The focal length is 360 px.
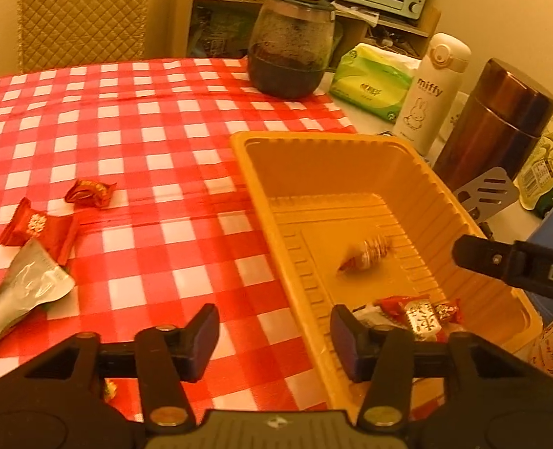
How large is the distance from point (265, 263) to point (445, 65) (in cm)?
35.7

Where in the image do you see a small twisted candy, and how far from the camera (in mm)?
(367, 255), 324 mm

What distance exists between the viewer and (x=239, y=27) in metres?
1.279

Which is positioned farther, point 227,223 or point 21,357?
point 227,223

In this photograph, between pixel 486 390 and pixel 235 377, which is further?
pixel 235 377

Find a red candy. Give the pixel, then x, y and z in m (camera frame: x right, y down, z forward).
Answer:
(91,194), at (-0.174, -0.028, 0.310)

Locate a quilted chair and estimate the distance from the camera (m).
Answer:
[83,2], 0.837 m

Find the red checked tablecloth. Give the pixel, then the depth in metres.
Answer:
[91, 119], 0.410 metres

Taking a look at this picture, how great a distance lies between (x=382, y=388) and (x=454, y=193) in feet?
1.271

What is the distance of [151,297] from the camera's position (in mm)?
271

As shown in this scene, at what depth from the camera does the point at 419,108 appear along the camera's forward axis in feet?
1.565

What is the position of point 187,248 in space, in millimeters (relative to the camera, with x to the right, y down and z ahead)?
(-77, 21, 311)

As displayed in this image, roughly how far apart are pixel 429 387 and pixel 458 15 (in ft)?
4.247

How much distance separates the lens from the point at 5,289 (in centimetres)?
21.0

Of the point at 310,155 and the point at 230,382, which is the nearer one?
the point at 230,382

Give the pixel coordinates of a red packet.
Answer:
[37, 229]

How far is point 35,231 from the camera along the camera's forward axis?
25.8 cm

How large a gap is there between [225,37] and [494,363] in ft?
4.728

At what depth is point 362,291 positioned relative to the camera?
321 mm

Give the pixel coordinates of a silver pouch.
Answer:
(10, 300)

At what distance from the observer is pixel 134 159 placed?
38.0 cm

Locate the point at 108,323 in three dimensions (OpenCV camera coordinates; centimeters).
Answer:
(-12.6, 7.5, 24.6)

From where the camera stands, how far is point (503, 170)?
367 millimetres
